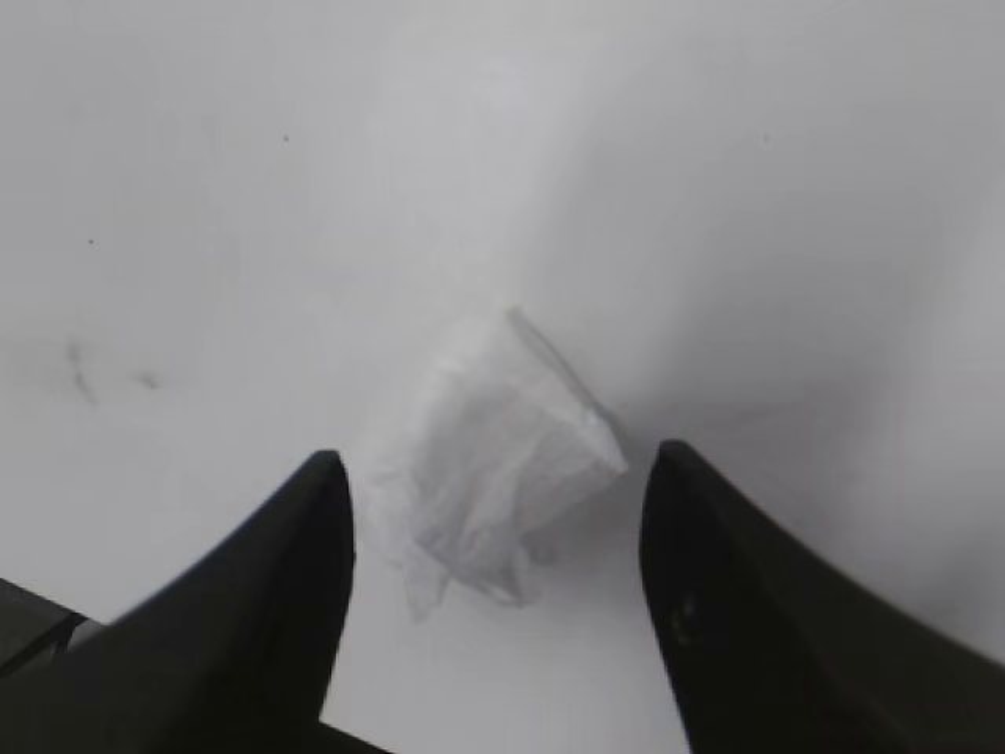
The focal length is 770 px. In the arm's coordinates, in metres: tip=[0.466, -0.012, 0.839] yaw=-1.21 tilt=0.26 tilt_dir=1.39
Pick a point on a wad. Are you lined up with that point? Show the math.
Wad: pixel (495, 462)
Going straight down, the gripper lands at: (550, 386)
Error right in the picture ≈ -0.013 m
Error up in the picture ≈ -0.020 m
Picture right, in the arm's axes = (cos(yaw), sin(yaw)) = (cos(-1.21), sin(-1.21)) = (0.353, -0.936)
Picture up, in the arm's axes = (-sin(yaw), cos(yaw)) = (0.936, 0.353)
Move = error right × picture right + error up × picture up = -0.013 × (0.353, -0.936) + (-0.020) × (0.936, 0.353) = (-0.023, 0.005) m
Target = tip + move = (0.466, -0.012) + (-0.023, 0.005) = (0.443, -0.007) m
Length of the move = √((-0.023)² + 0.005²) = 0.024 m
Lined up (within 0.02 m)? 0.024 ≥ 0.02, so no
